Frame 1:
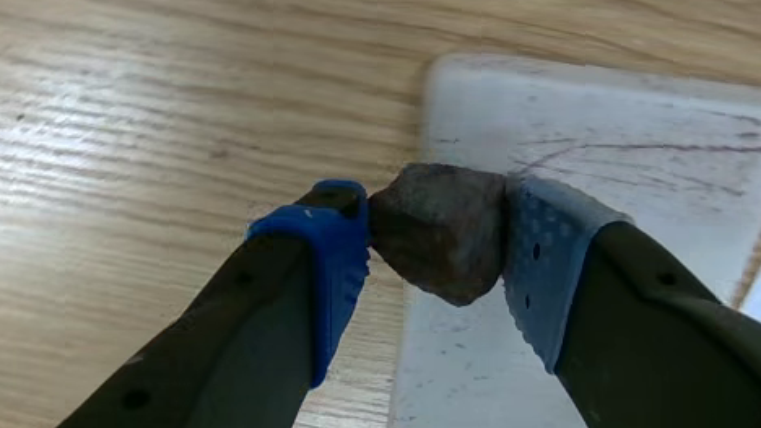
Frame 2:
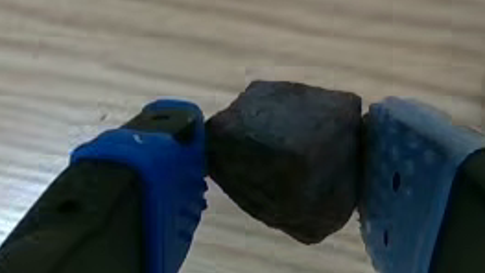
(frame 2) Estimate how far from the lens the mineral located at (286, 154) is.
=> Approximately 12.7 centimetres.
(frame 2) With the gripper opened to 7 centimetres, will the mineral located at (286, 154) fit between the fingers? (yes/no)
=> Yes.
